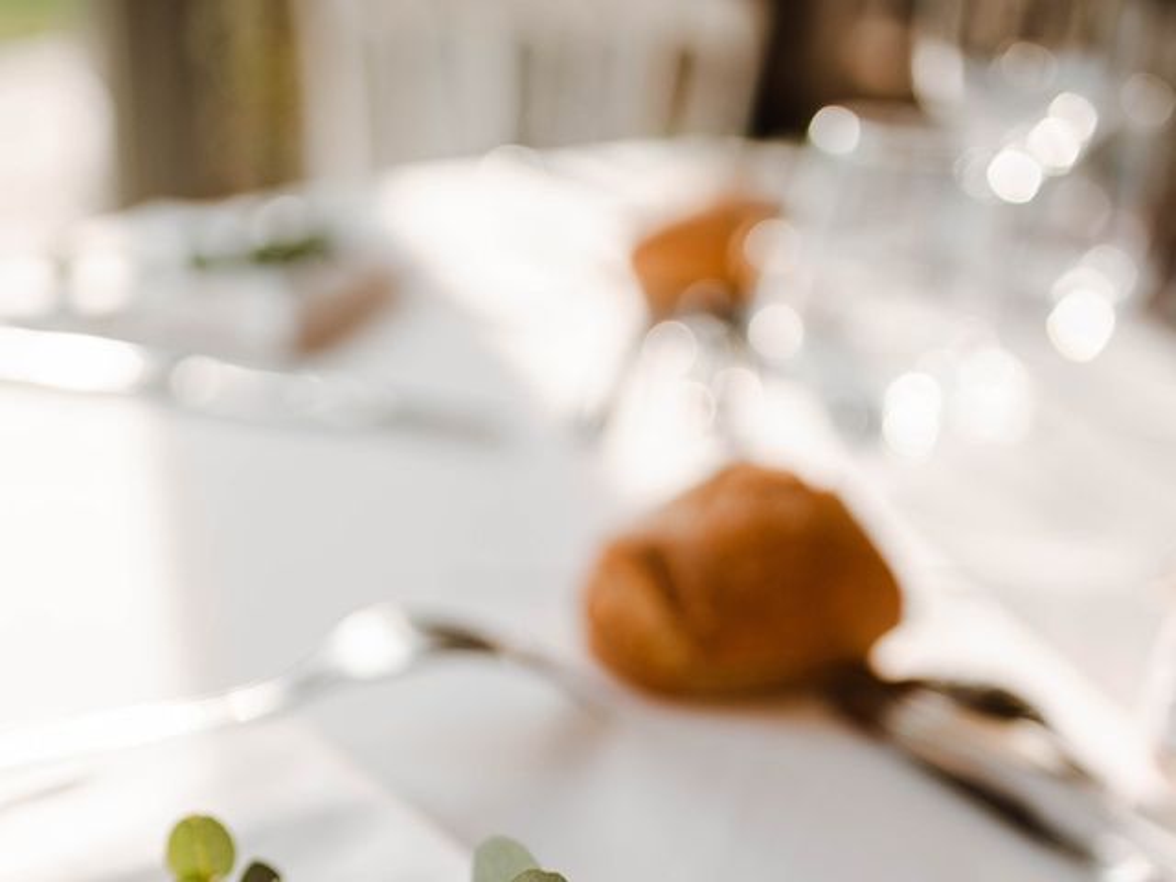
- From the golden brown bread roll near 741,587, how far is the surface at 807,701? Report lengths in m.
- Approx. 0.039 m.
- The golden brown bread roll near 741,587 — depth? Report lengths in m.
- Approx. 0.544 m.
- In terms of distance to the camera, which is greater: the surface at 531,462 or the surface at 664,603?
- The surface at 531,462.
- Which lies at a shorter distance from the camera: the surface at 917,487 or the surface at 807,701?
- The surface at 807,701.
